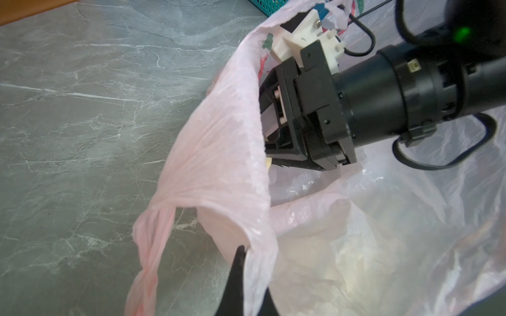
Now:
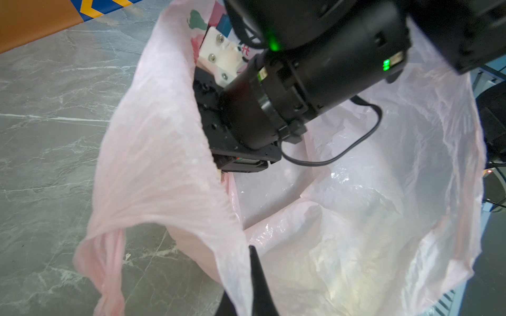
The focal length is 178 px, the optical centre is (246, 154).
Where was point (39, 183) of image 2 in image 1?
[60, 156]
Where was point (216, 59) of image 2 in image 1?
moved
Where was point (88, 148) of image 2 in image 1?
[106, 125]
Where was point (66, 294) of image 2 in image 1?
[93, 258]
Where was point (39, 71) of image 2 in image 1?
[52, 44]
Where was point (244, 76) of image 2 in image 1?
moved
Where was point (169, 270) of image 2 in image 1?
[188, 241]
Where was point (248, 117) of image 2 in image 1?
moved
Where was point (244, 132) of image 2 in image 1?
moved
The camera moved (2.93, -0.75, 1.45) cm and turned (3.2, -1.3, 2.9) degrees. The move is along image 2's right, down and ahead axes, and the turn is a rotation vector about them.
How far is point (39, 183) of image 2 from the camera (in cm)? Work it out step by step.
Match in image 1: (60, 156)
Lens distortion: small
With the camera's turn undone = (60, 156) rotated by (-3.2, 1.3, -2.9) degrees = (68, 175)
Disparity in x = 68 − 39 = 29 px
Pixels from centre = 68 − 246 = -178 px
Depth = (focal length × move right − pixels from centre × move ahead) ÷ disparity = (178 × 2.93 − (-178) × 1.45) ÷ 29 = (521.54 − (-258.1)) ÷ 29 = 779.64 ÷ 29 = 26.9 cm
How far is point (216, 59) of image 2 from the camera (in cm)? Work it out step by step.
Match in image 1: it moved, so can't triangulate
Depth ≈ 14.4 cm
